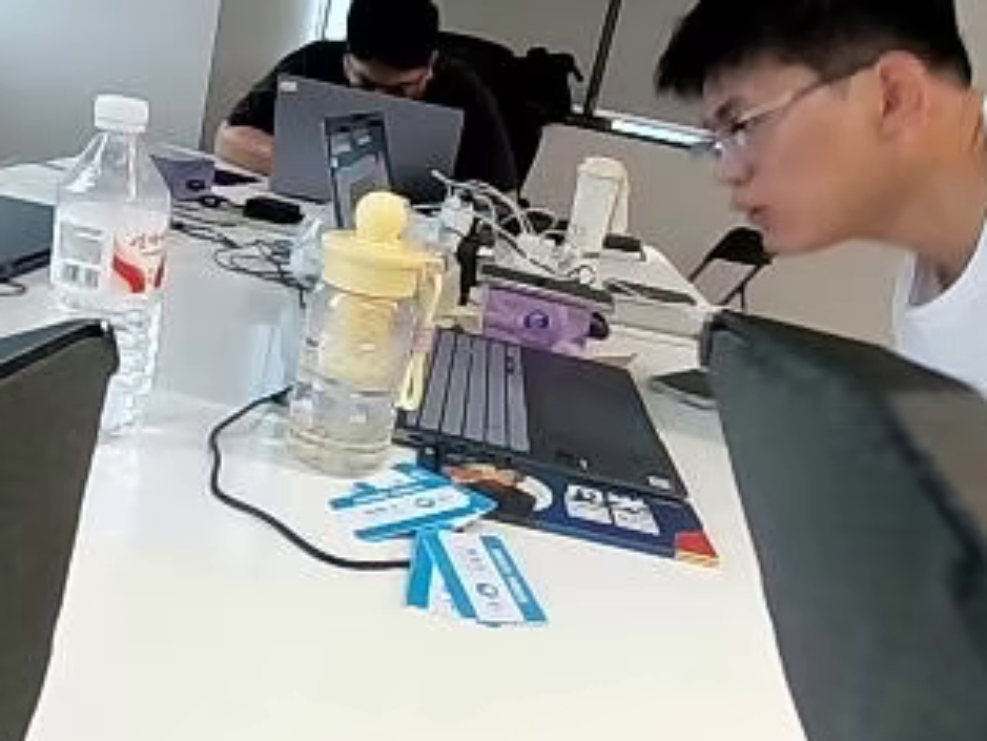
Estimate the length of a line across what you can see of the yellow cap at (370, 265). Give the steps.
True size ≈ 5.9 cm
Edges: (348, 290), (405, 227)
Apparent size = √((405 - 348)² + (290 - 227)²) = 85 px
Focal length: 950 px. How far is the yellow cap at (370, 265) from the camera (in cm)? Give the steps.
Distance = focal length · true size / apparent size = 950 · 5.9 / 85 = 65.9 cm
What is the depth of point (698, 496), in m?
0.755
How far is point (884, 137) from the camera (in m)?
0.746
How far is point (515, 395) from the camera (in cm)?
88.4
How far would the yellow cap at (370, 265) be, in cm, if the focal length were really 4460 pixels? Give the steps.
Distance = focal length · true size / apparent size = 4460 · 5.9 / 85 = 309.6 cm
